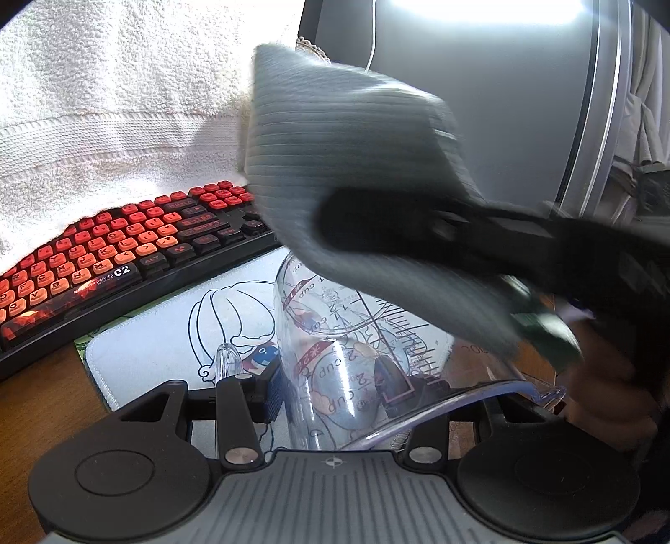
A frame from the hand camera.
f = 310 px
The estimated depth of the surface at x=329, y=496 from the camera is 50 mm.
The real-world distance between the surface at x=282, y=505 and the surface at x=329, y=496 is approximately 9 mm.
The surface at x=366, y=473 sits 57 mm from the camera.
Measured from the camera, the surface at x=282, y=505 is 47 mm away.
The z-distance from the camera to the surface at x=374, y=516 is 45 mm.
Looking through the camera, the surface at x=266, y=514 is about 44 mm away.
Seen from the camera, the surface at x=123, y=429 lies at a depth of 60 mm.
